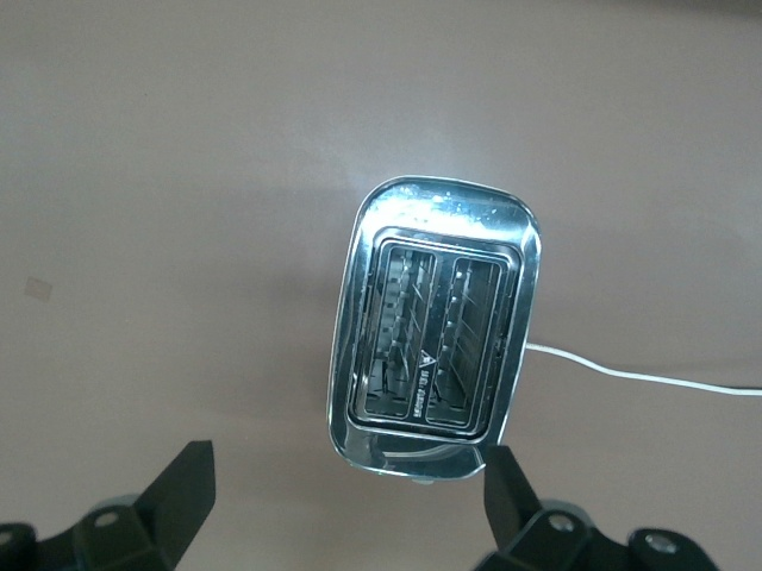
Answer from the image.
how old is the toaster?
Can't tell from the photo.
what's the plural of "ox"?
Oxen.
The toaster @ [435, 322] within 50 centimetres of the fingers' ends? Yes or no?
yes
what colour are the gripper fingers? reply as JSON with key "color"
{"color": "black"}
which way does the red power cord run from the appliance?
To the right, but the cord is white.
